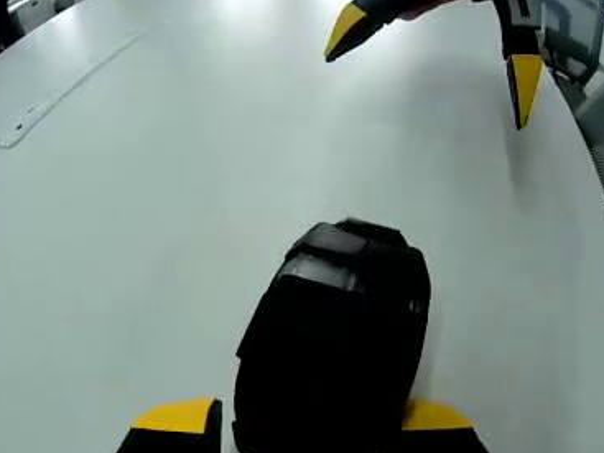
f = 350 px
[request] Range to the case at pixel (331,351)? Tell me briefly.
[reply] It's 2.8 inches away.
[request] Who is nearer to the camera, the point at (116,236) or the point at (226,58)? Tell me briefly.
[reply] The closer one is the point at (116,236).
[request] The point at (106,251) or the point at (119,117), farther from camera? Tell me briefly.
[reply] The point at (119,117), it's more distant.
